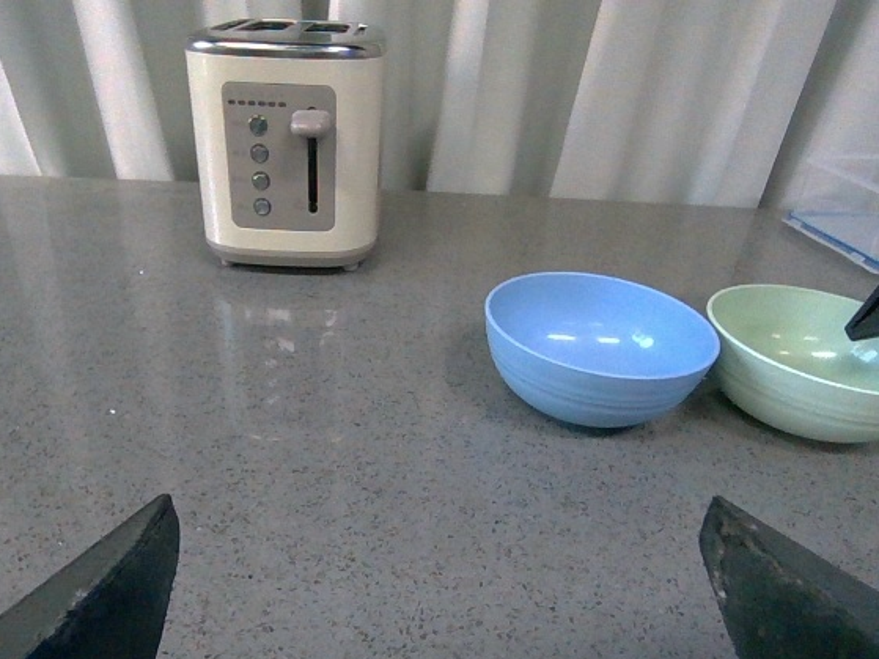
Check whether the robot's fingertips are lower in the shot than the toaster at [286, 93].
yes
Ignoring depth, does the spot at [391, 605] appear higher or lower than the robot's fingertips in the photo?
lower
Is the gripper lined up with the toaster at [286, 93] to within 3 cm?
no
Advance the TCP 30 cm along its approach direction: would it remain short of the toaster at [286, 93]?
yes
